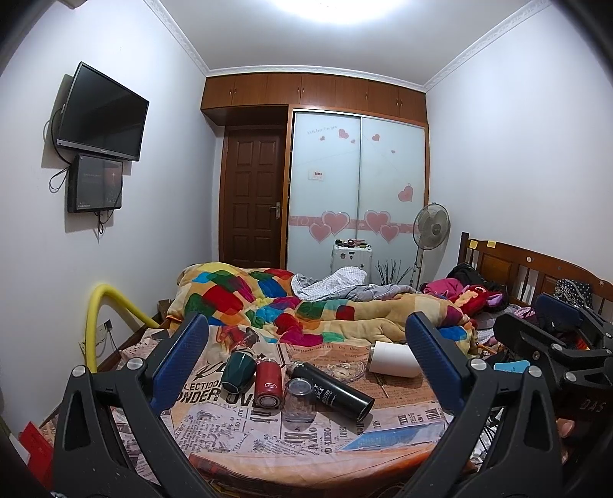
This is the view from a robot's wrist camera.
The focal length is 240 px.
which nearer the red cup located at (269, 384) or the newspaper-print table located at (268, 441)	the newspaper-print table
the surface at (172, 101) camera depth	151 cm
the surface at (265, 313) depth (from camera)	103 cm
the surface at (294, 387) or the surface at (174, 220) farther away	the surface at (174, 220)
